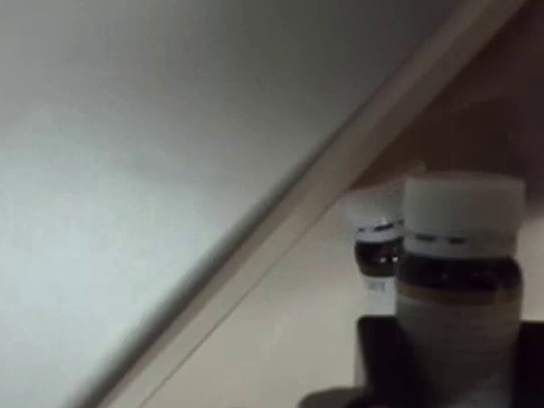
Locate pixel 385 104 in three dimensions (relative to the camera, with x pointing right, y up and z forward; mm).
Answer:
(27, 23, 208)

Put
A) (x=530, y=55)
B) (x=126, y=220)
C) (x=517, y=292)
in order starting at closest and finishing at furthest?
(x=517, y=292)
(x=530, y=55)
(x=126, y=220)

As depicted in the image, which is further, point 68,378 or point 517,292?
point 68,378

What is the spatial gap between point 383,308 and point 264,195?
0.05 m

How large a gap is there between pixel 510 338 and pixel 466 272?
15 millimetres

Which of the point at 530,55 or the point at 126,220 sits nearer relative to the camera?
the point at 530,55

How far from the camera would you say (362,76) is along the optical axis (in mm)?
219

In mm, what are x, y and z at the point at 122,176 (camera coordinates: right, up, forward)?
(-38, 7, 225)

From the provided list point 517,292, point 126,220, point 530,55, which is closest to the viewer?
point 517,292

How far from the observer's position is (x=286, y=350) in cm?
23.1

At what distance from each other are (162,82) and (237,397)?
86 mm

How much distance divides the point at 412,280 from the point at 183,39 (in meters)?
0.09

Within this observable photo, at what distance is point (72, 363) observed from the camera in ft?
0.78

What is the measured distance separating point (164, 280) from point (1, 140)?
0.05 metres

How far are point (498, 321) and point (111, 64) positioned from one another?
11.4 cm

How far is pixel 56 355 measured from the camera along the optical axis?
238mm

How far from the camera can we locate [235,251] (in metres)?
0.23

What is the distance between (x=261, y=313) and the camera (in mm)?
226

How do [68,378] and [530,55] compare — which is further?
[68,378]

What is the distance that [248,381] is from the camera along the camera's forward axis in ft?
0.77

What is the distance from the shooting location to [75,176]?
0.739ft

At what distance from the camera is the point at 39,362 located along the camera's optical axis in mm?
239

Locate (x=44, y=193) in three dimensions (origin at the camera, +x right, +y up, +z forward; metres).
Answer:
(-0.058, 0.002, 0.226)
